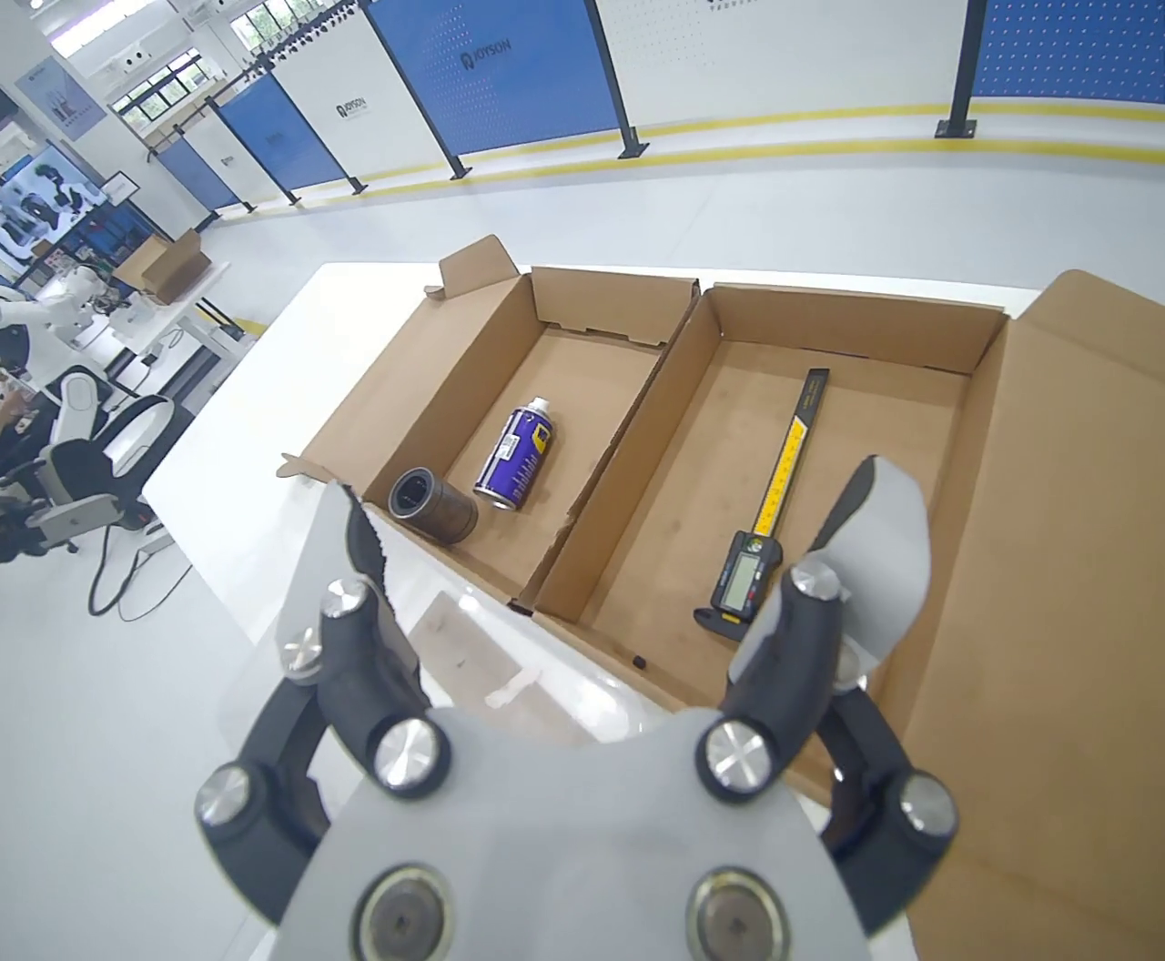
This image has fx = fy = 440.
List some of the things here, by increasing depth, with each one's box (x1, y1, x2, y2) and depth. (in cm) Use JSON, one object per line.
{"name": "black digital caliper", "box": [694, 369, 829, 642], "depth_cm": 29.6}
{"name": "purple spray can", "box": [473, 397, 554, 510], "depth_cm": 39.7}
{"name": "dark gray cylinder", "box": [388, 468, 478, 545], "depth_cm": 41.6}
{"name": "open cardboard box", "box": [280, 237, 698, 608], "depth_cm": 48.7}
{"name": "open cardboard box", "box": [114, 230, 210, 305], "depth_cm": 197.4}

